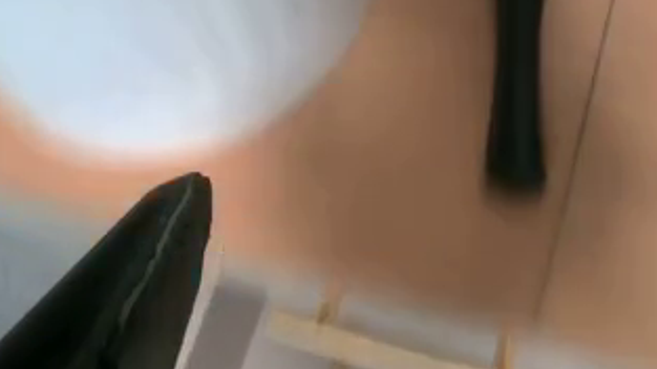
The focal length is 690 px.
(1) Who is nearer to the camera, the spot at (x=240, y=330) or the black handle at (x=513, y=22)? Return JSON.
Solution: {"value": "black handle at (x=513, y=22)"}
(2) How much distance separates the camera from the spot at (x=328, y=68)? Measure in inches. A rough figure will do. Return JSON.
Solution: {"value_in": 9}
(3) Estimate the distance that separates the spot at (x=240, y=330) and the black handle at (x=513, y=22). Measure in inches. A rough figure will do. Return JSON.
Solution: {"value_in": 17}
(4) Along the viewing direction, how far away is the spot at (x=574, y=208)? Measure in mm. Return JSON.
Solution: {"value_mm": 203}
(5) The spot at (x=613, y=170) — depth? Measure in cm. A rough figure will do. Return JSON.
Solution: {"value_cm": 21}
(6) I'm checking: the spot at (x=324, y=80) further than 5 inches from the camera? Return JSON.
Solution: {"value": true}
